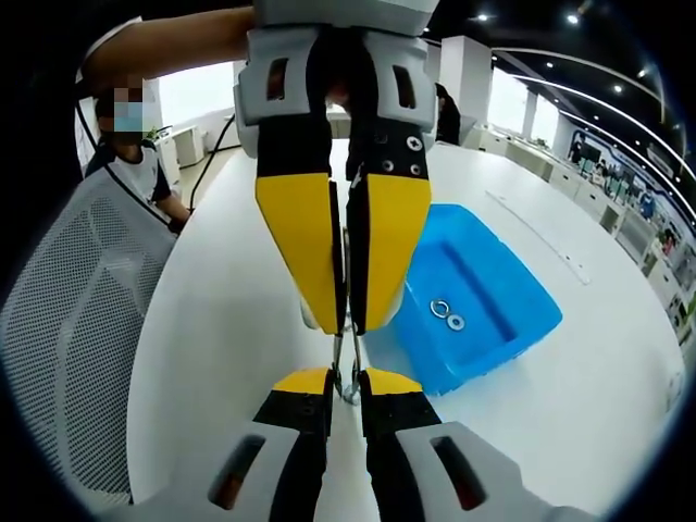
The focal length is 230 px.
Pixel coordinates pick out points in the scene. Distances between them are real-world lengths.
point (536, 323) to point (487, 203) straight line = 0.31 meters
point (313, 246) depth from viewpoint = 0.06 meters
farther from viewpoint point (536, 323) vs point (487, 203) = point (487, 203)
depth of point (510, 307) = 0.17 meters
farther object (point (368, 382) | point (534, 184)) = point (534, 184)
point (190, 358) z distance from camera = 0.14 meters
